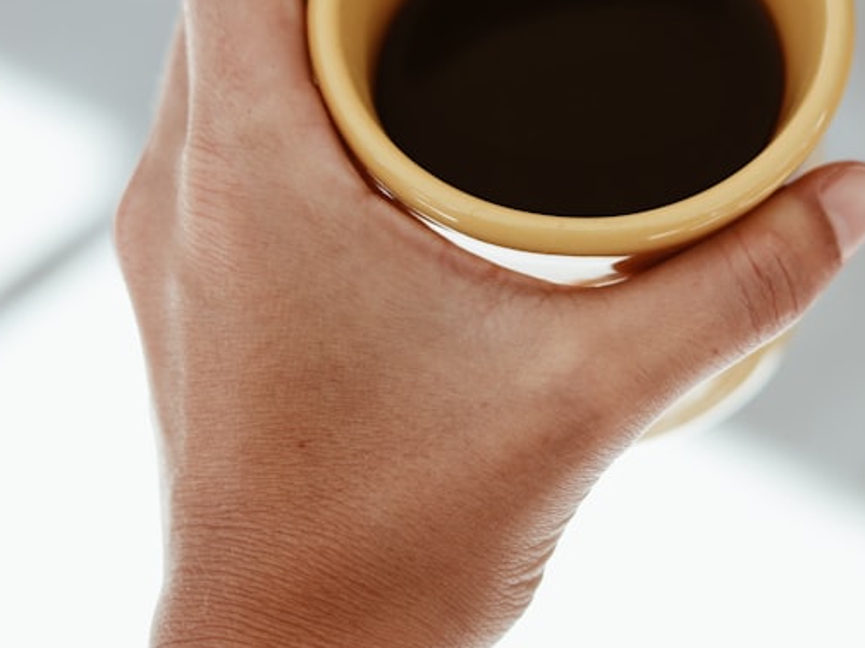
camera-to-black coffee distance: 39.0 cm
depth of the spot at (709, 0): 38.5 cm
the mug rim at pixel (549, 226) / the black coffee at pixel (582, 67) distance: 6.6 cm
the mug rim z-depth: 32.9 cm
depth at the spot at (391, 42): 38.4 cm
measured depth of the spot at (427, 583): 37.2 cm
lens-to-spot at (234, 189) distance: 36.8 cm
